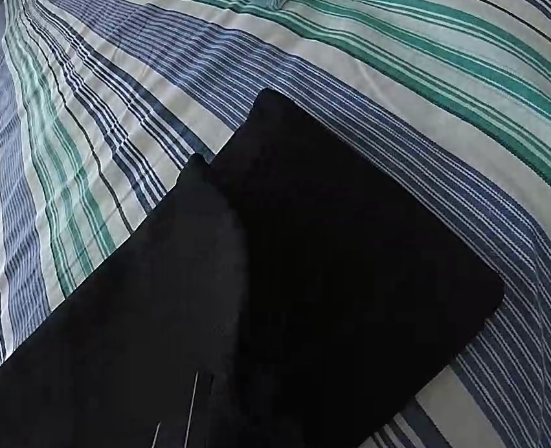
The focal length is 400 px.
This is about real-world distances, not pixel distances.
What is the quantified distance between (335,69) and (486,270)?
115mm

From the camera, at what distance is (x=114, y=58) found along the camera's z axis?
32.0cm

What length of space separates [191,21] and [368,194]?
8.73 inches

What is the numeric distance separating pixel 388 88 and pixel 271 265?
9.1cm

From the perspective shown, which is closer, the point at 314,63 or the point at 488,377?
the point at 488,377

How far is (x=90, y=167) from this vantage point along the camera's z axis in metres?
0.26

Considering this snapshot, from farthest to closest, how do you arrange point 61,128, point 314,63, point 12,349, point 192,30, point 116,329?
point 61,128 → point 192,30 → point 12,349 → point 314,63 → point 116,329

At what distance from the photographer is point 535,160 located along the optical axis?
0.11m

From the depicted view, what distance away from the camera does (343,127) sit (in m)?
0.16

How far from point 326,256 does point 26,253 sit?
254 millimetres

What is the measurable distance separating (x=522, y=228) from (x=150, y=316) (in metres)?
0.14

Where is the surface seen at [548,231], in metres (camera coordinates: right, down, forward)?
(0.088, -0.001, 0.105)

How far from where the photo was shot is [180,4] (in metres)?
0.30

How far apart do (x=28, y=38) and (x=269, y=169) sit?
0.69m

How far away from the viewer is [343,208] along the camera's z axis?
0.14 metres

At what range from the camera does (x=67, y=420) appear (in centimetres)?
15.3

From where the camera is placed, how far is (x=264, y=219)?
0.15 m

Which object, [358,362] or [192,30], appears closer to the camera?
[358,362]

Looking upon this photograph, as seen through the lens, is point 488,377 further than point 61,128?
No

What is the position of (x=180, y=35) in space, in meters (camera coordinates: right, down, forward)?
(-0.067, -0.146, 0.274)

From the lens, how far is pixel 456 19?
0.15m

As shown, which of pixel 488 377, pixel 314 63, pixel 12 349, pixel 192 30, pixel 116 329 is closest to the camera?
pixel 488 377

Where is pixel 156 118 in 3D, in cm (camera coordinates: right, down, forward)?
(-7.3, -6.8, 23.8)
